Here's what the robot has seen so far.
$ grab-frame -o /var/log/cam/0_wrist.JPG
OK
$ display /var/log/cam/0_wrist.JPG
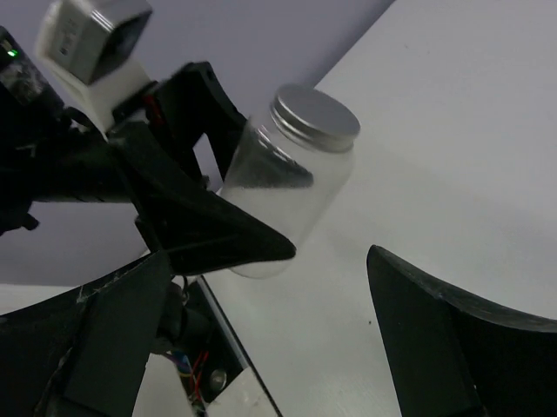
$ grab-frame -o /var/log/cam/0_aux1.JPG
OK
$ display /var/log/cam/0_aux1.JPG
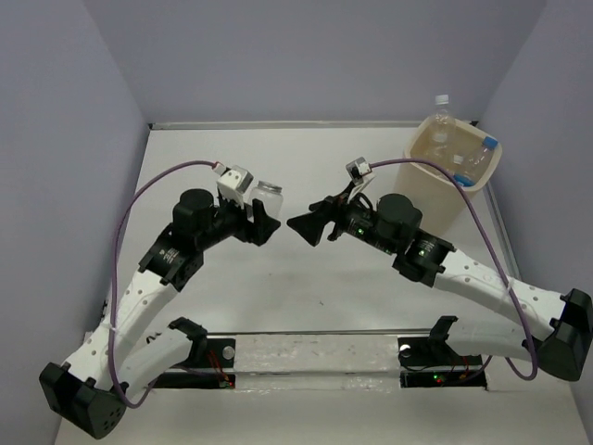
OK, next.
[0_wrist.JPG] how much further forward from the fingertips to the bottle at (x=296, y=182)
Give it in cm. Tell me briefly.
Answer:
5.2cm more.
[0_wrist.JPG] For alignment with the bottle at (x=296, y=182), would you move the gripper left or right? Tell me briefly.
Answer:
Right, judging by the image.
